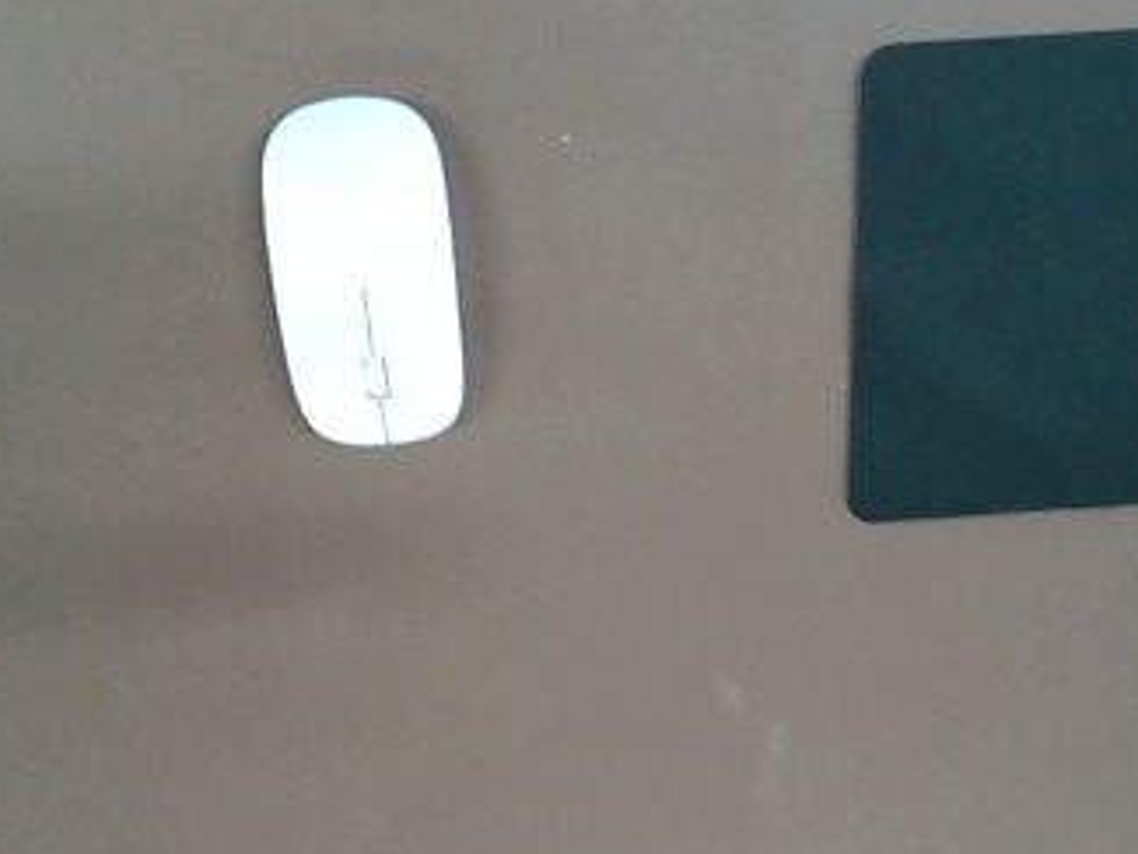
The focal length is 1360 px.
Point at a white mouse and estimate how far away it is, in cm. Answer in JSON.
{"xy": [358, 236], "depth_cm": 43.1}
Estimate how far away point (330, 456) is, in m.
0.472
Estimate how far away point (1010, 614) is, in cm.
50.3
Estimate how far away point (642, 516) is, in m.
0.483
